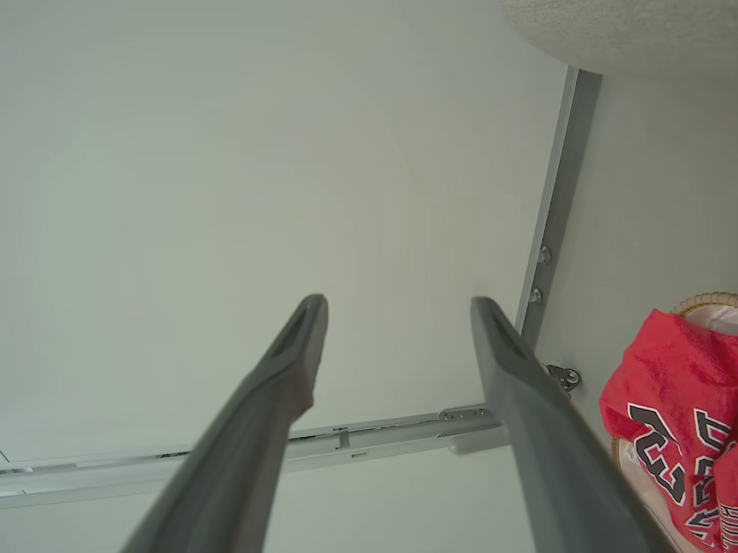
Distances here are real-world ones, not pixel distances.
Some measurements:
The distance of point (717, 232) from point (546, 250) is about 38.4 cm.
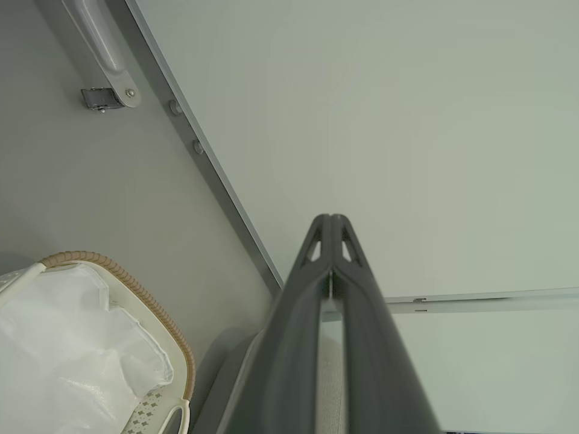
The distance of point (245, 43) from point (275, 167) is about 25.7 cm.
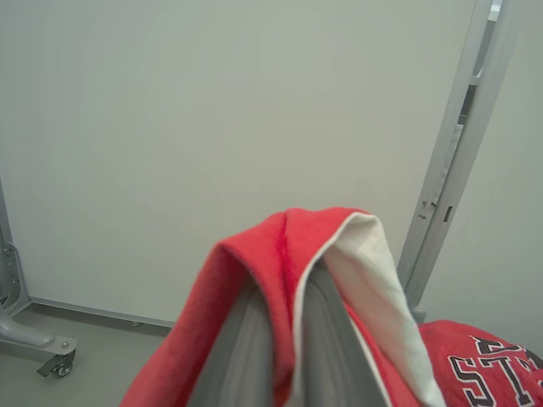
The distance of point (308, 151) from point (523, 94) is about 42.1 cm.
